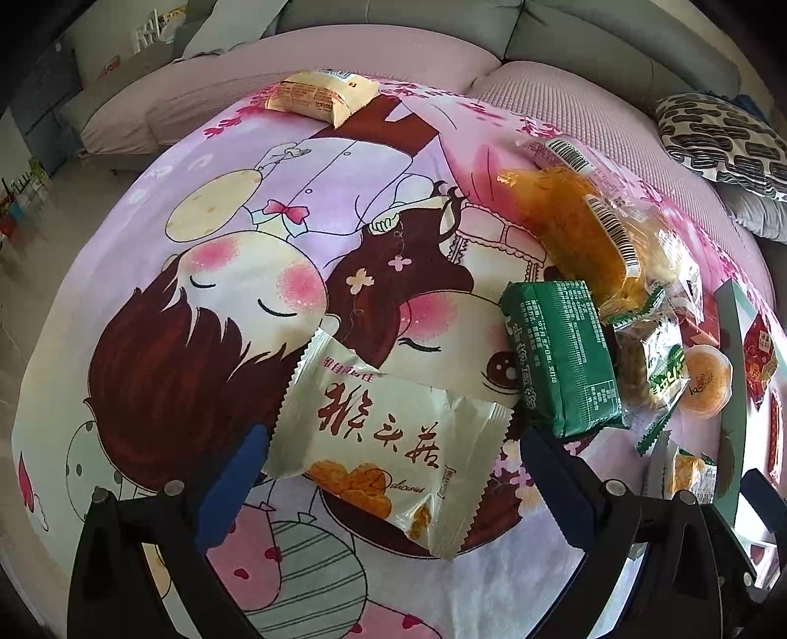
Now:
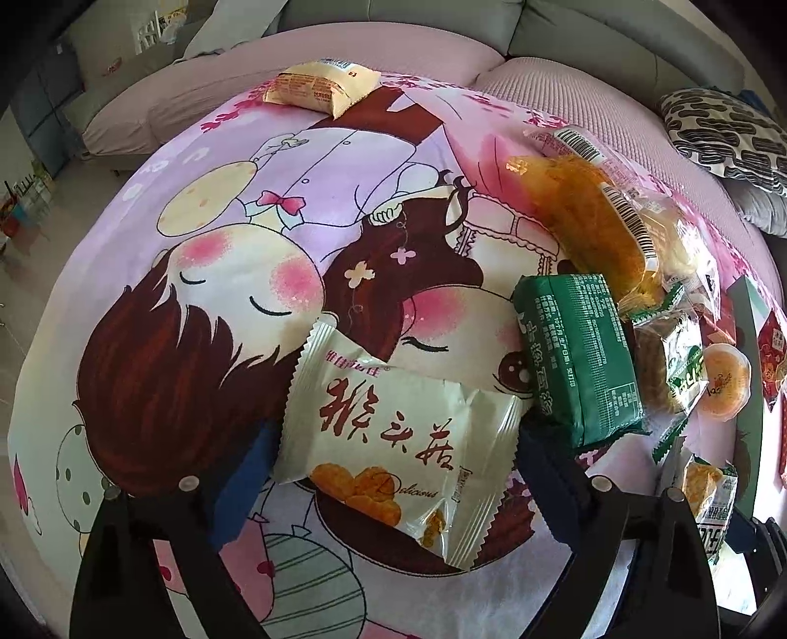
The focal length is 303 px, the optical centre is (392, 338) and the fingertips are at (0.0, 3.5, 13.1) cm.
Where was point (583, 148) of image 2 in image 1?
[573, 158]
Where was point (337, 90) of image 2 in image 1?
[337, 100]
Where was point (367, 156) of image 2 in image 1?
[367, 167]
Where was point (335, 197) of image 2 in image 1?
[336, 207]
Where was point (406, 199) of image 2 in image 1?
[403, 209]
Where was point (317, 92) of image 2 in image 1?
[318, 102]
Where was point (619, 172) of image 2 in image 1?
[606, 181]
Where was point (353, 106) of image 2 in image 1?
[353, 115]
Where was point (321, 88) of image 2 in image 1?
[323, 98]
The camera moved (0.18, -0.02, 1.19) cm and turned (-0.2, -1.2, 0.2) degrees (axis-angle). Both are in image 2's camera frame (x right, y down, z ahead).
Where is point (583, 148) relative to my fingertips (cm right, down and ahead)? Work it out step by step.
Same point in image 1: (573, 158)
Lens distortion: too large to triangulate
Depth ≈ 15.2 cm
Right of the camera ≈ 13.7 cm
Down from the camera ≈ -13.6 cm
From the fingertips = (right, down, depth) − fingertips = (13.7, -13.6, 15.2) − (0.0, 3.5, 13.1) = (13.7, -17.1, 2.1) cm
Would the fingertips close on that exact spot? no
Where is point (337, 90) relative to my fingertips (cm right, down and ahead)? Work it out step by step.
Same point in image 1: (337, 100)
Lens distortion: too large to triangulate
Depth ≈ 15.7 cm
Right of the camera ≈ -3.9 cm
Down from the camera ≈ -17.5 cm
From the fingertips = (right, down, depth) − fingertips = (-3.9, -17.5, 15.7) − (0.0, 3.5, 13.1) = (-3.9, -21.0, 2.6) cm
Would the fingertips close on that exact spot? no
